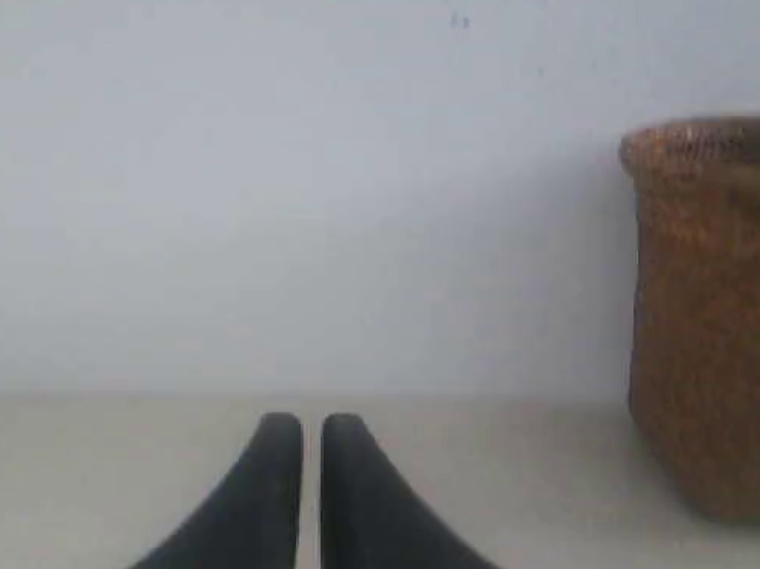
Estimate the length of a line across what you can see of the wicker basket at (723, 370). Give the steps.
Physical size: about 31.0 cm
Edges: (719, 119), (719, 518)
Size in pixels = 518 - 119 = 399 px
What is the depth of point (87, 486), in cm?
56.8
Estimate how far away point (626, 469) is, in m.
0.569
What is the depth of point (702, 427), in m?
0.512
